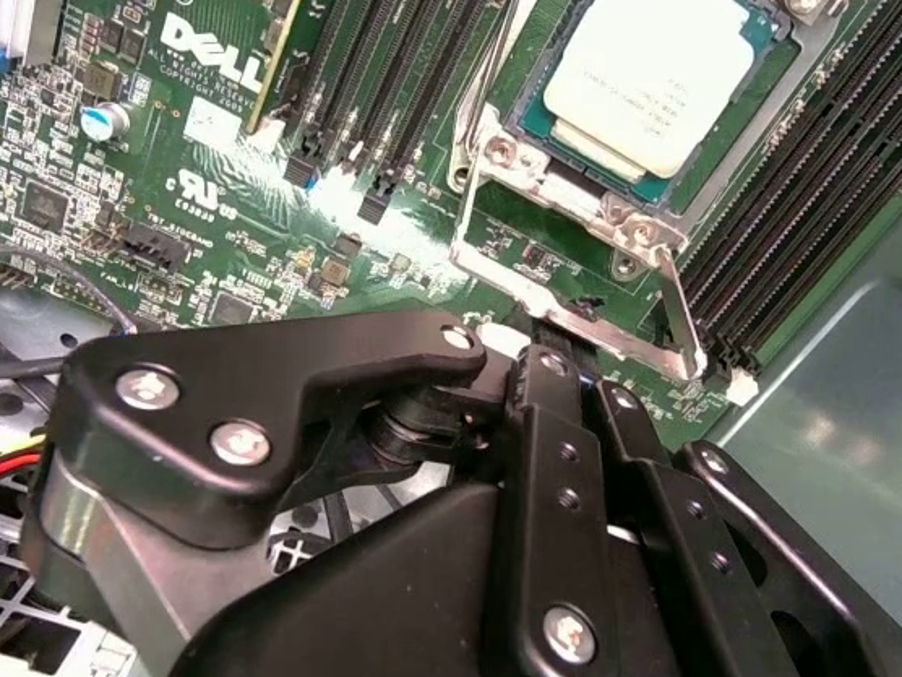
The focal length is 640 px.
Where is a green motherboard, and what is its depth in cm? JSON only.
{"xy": [163, 202], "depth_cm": 18.4}
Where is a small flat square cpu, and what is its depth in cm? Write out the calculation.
Position in the image: (659, 68)
Edge pixels: (582, 17), (721, 110)
Size in the image = sqrt((721 - 582)**2 + (110 - 17)**2) = 167 px
Physical size ~ 4.3 cm
Depth = focal length * physical size / size in the image = 640 * 4.3 / 167 = 16.5 cm
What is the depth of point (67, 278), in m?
0.196
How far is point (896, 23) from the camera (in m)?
0.163
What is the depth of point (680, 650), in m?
0.076
